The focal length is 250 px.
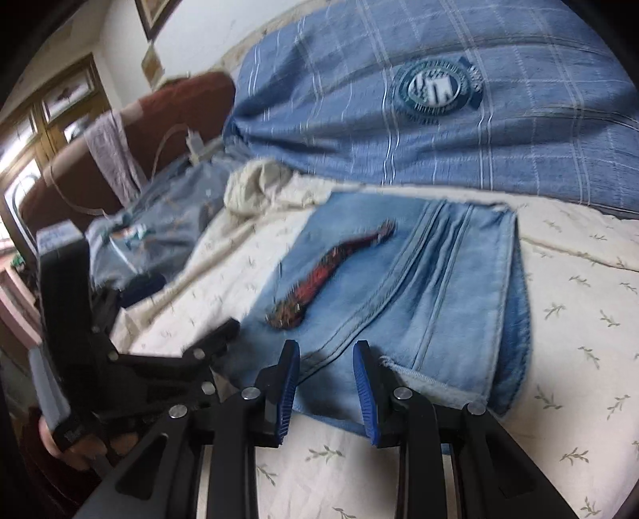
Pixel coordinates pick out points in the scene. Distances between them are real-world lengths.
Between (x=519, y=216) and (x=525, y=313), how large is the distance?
16.9 centimetres

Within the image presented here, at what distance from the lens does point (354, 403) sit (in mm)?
110

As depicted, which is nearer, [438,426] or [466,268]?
[438,426]

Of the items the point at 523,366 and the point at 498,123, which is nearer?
the point at 523,366

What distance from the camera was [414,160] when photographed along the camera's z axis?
324 millimetres

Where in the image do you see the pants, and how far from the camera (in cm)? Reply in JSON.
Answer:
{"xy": [419, 304], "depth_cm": 13.5}

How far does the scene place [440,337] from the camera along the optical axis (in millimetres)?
114

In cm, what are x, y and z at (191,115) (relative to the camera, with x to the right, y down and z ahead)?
(-50.3, -62.9, 67.5)

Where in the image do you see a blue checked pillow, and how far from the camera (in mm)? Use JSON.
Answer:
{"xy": [439, 120], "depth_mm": 280}

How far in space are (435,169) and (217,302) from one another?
0.35 m

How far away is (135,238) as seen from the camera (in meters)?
0.36

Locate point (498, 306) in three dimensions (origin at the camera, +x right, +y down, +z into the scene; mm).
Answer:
(98, 14, 112)

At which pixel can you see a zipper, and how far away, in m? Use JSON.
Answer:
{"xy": [310, 286], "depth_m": 0.165}

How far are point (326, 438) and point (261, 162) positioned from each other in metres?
0.45

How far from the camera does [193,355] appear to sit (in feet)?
0.43

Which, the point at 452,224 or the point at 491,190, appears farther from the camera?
the point at 491,190

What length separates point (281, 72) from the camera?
38.0 cm

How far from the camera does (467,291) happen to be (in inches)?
4.94

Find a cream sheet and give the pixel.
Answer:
(579, 339)

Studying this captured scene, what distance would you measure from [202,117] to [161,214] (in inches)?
23.79

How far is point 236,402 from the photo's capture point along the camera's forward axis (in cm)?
7.4
